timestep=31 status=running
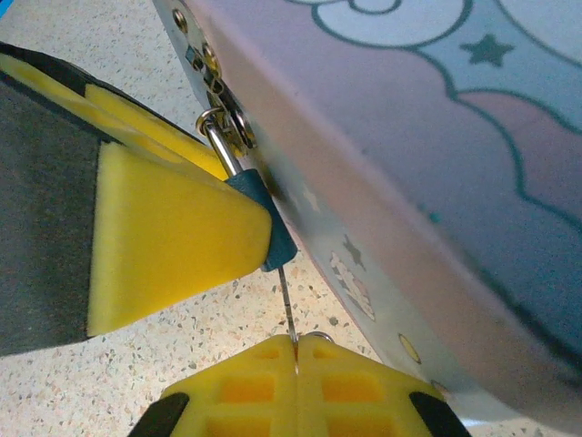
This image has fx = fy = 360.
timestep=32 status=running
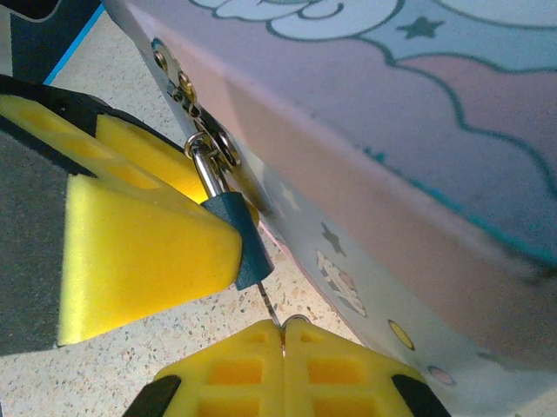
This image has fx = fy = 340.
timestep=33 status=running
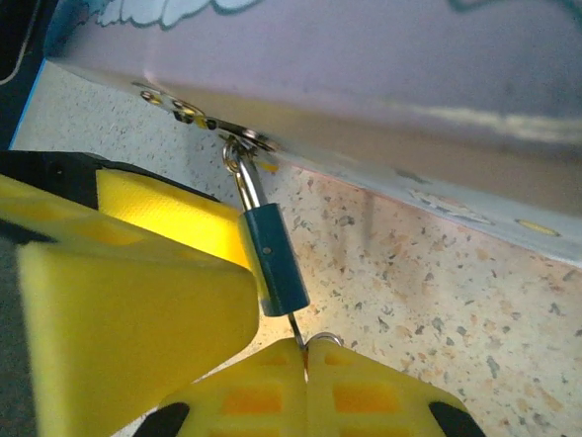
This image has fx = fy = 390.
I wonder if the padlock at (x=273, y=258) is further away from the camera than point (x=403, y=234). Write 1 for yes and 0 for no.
0

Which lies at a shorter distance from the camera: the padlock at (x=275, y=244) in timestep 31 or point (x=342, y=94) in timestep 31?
point (x=342, y=94) in timestep 31

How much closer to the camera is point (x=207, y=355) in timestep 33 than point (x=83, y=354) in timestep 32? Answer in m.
0.151

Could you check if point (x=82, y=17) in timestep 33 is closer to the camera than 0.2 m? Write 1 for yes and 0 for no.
1

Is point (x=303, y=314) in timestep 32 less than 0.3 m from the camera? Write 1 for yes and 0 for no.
1

